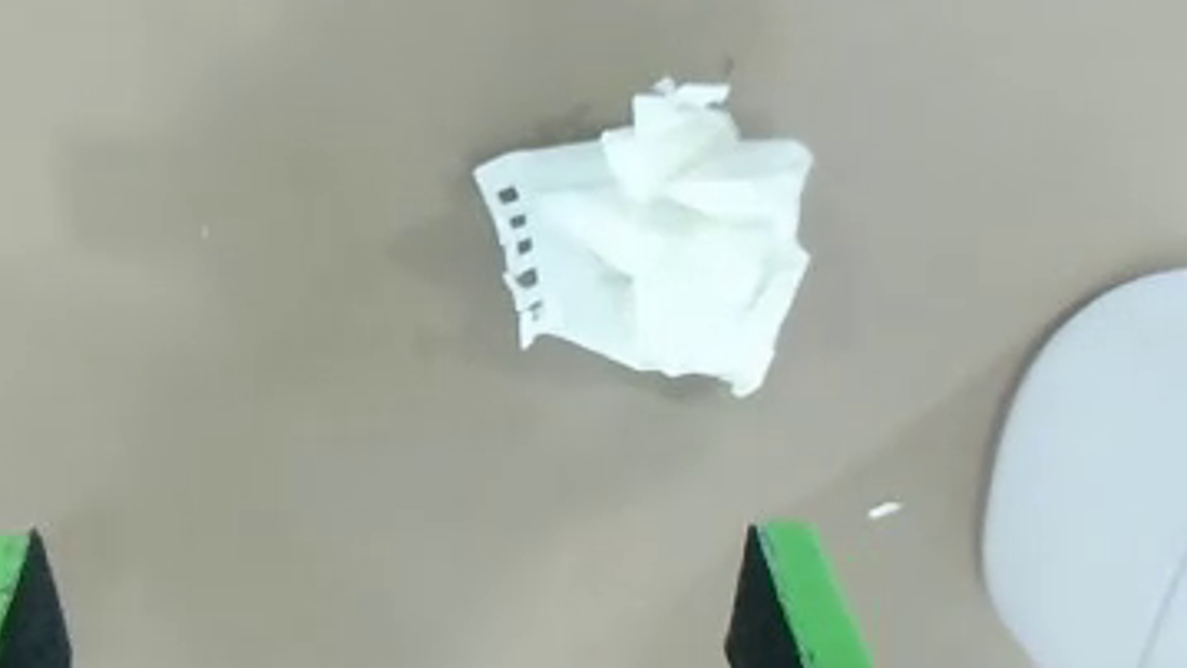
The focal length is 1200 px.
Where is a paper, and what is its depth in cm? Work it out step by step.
Position in the image: (653, 252)
Edges: (476, 182), (808, 258)
Apparent size = √((808 - 476)² + (258 - 182)²) = 341 px
Actual size ≈ 8.0 cm
Depth = focal length · actual size / apparent size = 1200 · 8.0 / 341 = 28.2 cm
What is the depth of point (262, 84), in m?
0.273
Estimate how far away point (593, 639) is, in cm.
33.1
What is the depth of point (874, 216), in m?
0.297
